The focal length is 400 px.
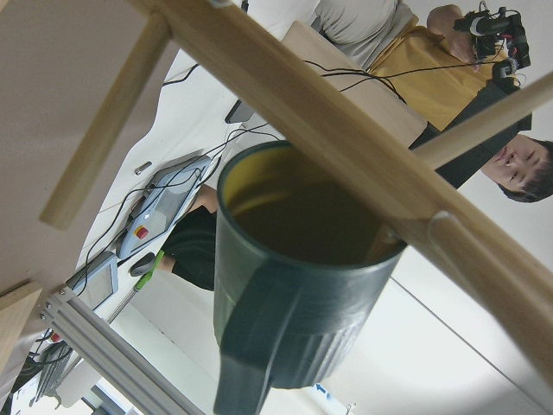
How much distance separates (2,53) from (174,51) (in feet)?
0.611

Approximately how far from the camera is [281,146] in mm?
169

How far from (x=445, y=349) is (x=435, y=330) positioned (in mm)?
150

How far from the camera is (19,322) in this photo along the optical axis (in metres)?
0.533

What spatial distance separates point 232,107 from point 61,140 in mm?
683

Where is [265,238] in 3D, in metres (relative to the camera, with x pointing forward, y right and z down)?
(0.192, -0.005, 0.014)

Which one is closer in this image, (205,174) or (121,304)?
(205,174)

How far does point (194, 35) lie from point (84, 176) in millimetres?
59

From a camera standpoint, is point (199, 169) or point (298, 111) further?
point (199, 169)

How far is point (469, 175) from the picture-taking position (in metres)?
0.918

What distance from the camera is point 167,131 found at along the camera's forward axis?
793 mm

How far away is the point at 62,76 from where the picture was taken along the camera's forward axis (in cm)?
30.3

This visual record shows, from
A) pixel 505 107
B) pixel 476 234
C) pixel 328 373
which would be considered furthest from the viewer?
pixel 328 373

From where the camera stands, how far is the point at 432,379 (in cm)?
265.0

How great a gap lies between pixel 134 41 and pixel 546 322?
1.153 feet

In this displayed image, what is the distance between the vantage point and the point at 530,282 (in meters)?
0.121

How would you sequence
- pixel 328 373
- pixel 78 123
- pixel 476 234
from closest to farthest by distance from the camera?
pixel 476 234 < pixel 328 373 < pixel 78 123

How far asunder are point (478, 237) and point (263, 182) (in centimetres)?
8.9

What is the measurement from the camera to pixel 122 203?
867 mm

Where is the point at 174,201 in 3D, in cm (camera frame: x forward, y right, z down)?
(106.6, -27.3, -2.3)

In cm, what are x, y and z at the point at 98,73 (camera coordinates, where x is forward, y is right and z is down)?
(33.4, -14.9, -11.3)

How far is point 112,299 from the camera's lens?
1.361 m
